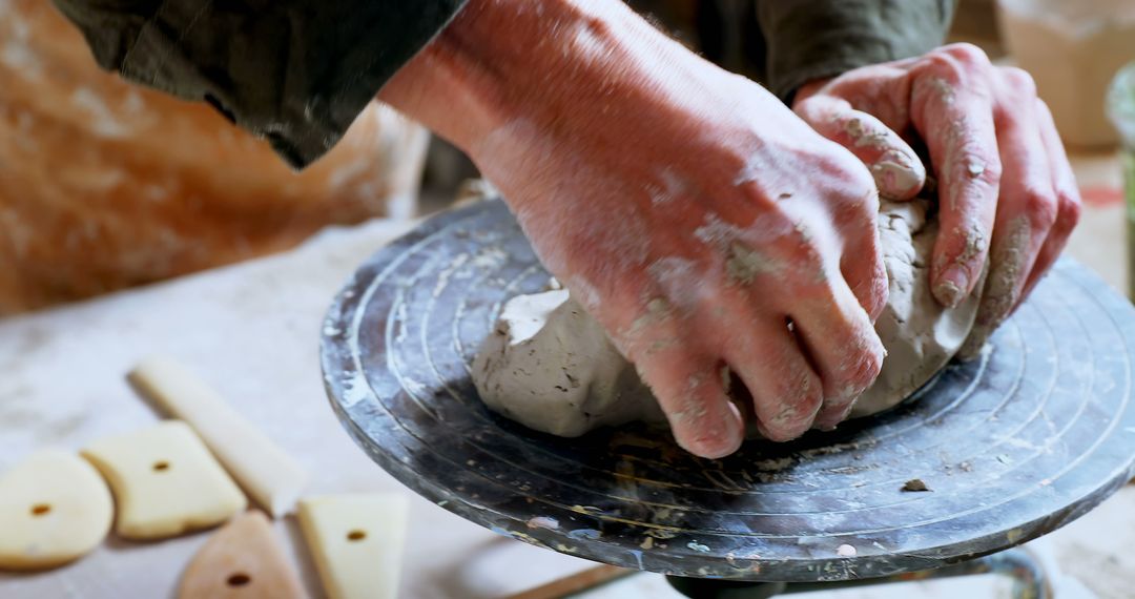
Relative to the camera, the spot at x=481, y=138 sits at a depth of 0.57m.
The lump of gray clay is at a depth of 0.62m.
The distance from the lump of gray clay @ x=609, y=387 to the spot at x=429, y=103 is 0.13m.
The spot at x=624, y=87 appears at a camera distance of 0.56m.
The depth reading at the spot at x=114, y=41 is 0.57m.
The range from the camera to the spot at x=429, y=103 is 0.58m.
